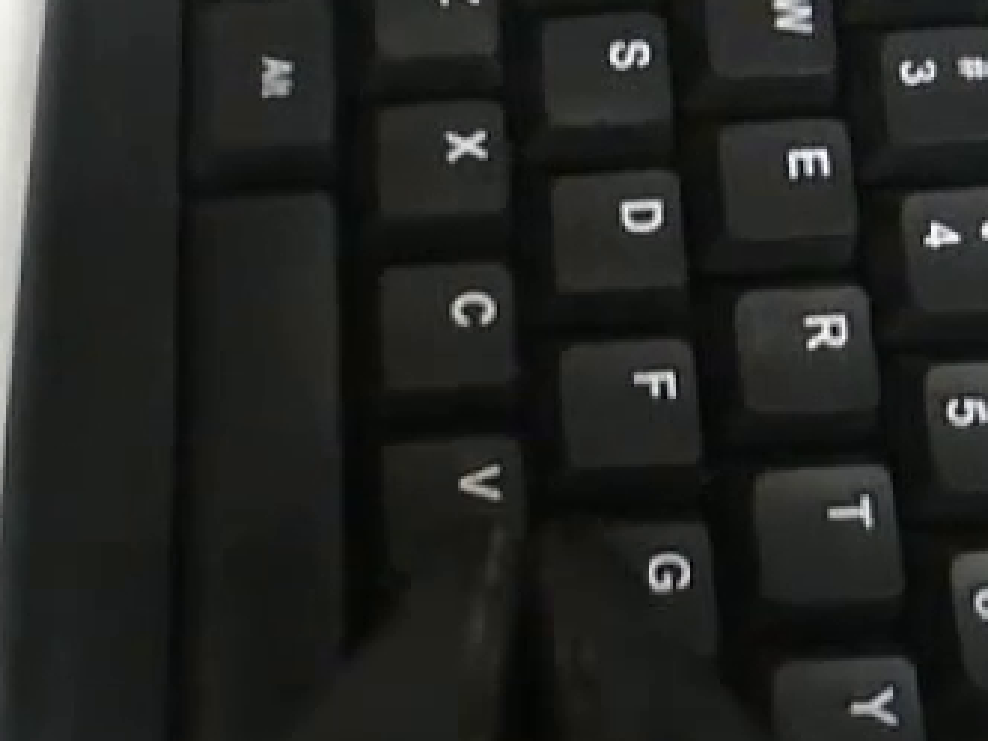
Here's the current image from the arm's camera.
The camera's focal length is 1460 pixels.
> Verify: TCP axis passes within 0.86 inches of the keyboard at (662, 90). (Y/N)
N
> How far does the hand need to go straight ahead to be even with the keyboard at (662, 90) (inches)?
2.3
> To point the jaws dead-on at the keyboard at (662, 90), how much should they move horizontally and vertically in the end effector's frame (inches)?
right 0.6, up 1.5
